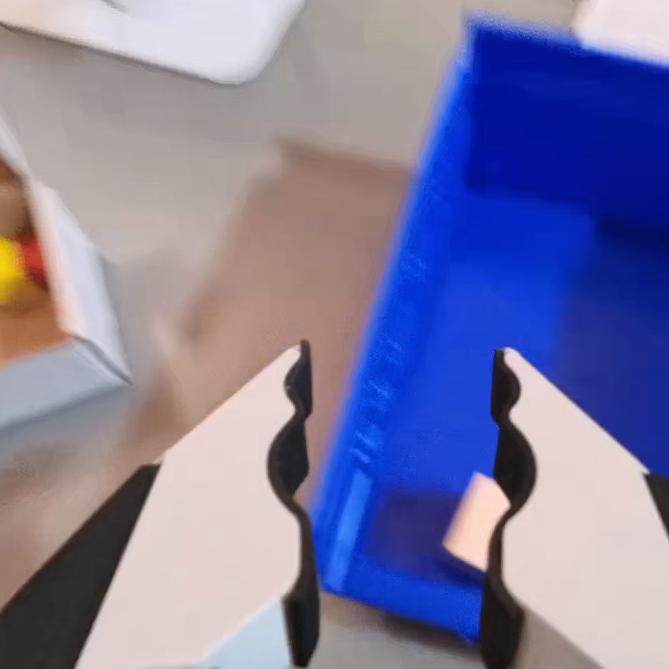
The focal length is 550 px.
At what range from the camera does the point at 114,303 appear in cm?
36.3

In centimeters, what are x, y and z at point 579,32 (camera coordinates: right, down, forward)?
(20.0, -23.8, 45.0)

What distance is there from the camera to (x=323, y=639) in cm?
25.8

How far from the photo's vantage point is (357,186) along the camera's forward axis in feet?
1.295

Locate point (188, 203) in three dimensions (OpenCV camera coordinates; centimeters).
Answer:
(-9.2, -8.3, 39.6)

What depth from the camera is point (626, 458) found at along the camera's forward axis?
8.7cm

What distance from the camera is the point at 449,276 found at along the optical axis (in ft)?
1.154

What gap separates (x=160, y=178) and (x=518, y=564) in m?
0.389

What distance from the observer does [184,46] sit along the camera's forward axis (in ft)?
1.526

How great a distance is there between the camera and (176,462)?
0.311 ft

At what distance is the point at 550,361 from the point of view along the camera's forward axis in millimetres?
318

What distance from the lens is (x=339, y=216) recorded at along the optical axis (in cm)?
38.3

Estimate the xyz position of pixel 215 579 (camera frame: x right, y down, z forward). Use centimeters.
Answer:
(-1.5, 3.3, 7.2)
